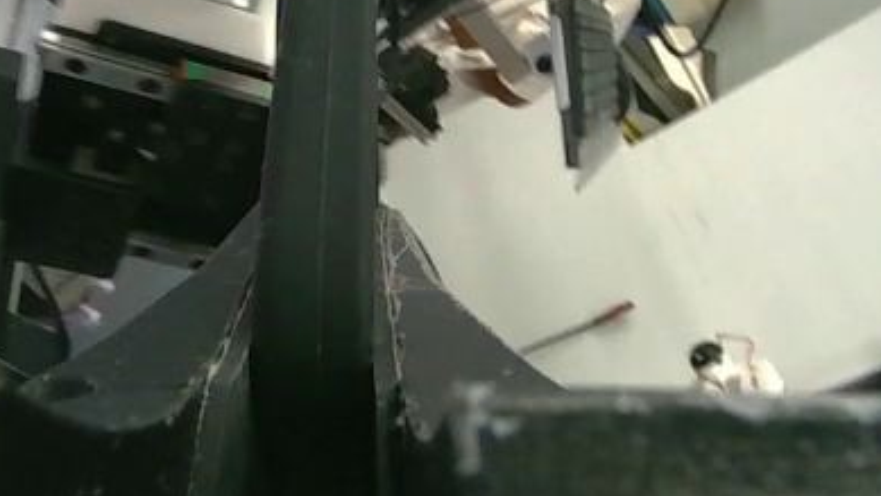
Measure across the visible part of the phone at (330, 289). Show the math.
Physical span ≈ 1.2 cm
Endpoints: (253, 289), (377, 290)
Span in the image = √((377 − 253)² + (290 − 289)²) = 124 px
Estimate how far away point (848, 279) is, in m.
2.204
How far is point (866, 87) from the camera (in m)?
2.432
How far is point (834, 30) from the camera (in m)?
2.593
